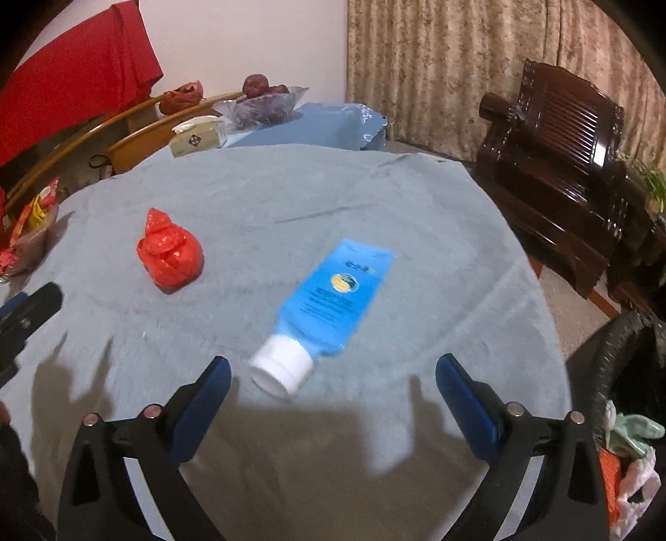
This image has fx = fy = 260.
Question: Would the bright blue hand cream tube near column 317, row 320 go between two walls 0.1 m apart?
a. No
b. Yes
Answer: b.

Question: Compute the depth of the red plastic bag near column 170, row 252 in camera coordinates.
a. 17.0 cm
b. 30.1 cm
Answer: a.

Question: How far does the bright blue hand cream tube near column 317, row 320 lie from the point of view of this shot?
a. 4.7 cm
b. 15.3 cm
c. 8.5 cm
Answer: b.

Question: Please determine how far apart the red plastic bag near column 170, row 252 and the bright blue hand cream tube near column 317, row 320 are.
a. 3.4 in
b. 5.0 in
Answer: b.

